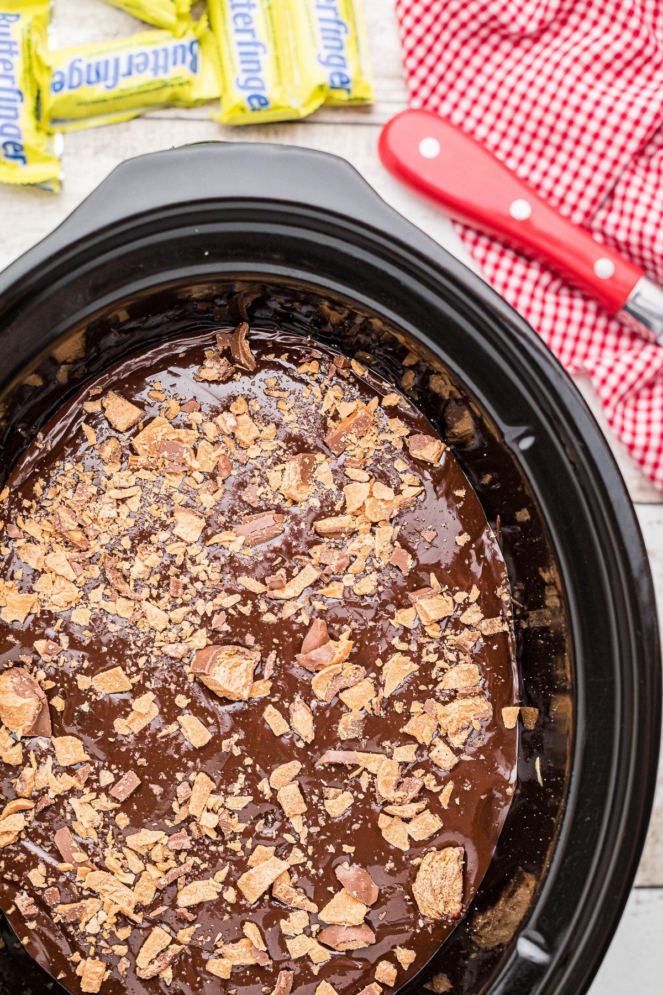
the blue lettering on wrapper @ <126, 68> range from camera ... 16.5 inches
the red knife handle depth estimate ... 16.4 inches
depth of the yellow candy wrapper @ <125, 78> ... 16.5 inches
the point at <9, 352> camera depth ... 15.2 inches
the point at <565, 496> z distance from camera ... 15.4 inches
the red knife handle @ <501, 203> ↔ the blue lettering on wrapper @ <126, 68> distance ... 6.2 inches
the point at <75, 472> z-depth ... 16.3 inches
